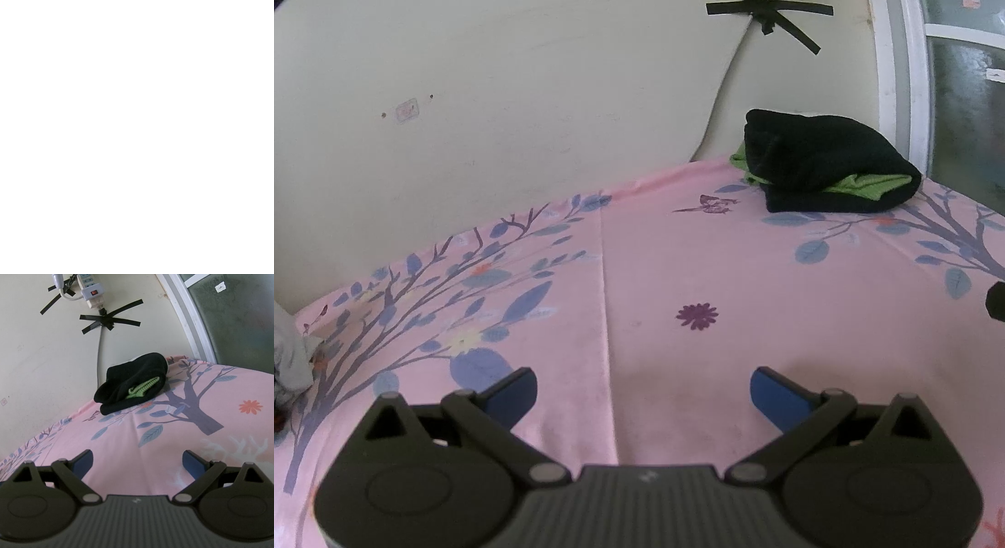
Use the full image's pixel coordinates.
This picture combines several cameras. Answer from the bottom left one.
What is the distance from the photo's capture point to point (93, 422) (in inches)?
15.93

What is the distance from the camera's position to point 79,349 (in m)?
0.49

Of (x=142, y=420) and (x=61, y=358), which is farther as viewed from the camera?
(x=61, y=358)

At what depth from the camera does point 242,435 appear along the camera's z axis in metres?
0.14

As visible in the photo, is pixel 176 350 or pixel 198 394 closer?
pixel 198 394

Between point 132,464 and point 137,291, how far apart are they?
0.57m

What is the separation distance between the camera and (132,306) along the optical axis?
475mm

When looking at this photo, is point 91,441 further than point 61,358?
No

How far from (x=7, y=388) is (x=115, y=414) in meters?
0.48

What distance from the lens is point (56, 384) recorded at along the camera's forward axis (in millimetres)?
515

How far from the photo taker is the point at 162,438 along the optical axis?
0.683ft

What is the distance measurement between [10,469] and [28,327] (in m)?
0.52

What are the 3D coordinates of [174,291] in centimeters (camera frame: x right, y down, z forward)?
(13.0, -41.9, 42.3)

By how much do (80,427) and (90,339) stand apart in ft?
0.98

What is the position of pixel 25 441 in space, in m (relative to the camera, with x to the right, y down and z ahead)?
(-0.486, 0.129, 0.555)

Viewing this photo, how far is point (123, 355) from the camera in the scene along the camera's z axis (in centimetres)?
52.9

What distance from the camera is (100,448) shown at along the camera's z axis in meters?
0.26
